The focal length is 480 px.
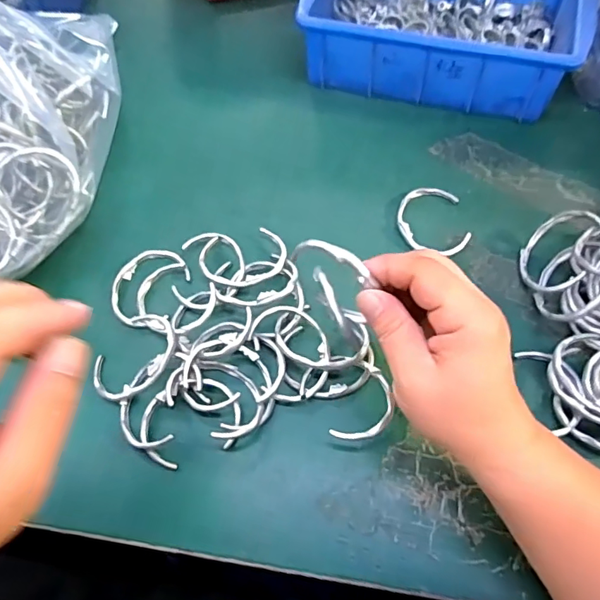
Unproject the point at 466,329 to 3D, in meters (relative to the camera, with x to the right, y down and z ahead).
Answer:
(0.079, 0.014, 0.230)

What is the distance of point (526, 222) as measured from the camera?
396 millimetres

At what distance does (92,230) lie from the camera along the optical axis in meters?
0.403

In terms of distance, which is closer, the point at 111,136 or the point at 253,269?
the point at 253,269

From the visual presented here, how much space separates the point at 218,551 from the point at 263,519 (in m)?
0.033

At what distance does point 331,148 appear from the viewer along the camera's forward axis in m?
0.441

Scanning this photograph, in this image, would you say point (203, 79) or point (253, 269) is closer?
point (253, 269)

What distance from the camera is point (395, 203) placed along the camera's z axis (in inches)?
16.19

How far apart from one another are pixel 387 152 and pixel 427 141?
38 mm

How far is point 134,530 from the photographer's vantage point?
296 mm

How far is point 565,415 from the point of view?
12.49 inches

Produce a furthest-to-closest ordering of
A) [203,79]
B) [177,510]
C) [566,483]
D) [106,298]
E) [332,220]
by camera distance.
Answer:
1. [203,79]
2. [332,220]
3. [106,298]
4. [177,510]
5. [566,483]

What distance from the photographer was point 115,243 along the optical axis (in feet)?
1.310

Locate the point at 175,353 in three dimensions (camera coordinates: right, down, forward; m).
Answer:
(-0.088, 0.038, 0.338)

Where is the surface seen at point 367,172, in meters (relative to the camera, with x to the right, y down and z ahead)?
(0.059, -0.112, 0.427)

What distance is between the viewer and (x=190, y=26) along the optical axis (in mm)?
527

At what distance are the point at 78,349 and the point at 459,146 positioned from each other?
372mm

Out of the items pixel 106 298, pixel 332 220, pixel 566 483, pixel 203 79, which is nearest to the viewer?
pixel 566 483

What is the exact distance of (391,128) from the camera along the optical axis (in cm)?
45.0

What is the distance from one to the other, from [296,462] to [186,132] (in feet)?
1.034

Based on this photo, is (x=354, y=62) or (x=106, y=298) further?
(x=354, y=62)

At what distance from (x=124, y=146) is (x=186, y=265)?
142mm

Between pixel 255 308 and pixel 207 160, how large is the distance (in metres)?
0.170
